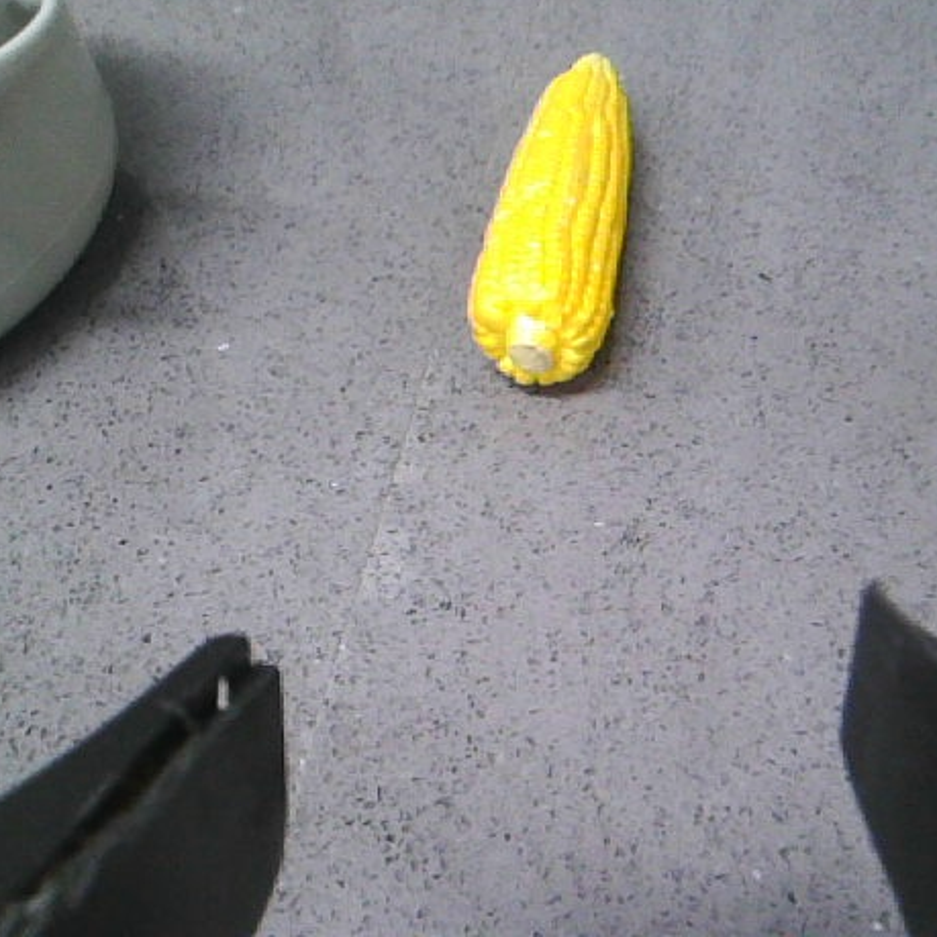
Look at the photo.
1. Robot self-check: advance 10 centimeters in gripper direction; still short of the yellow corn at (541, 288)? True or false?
true
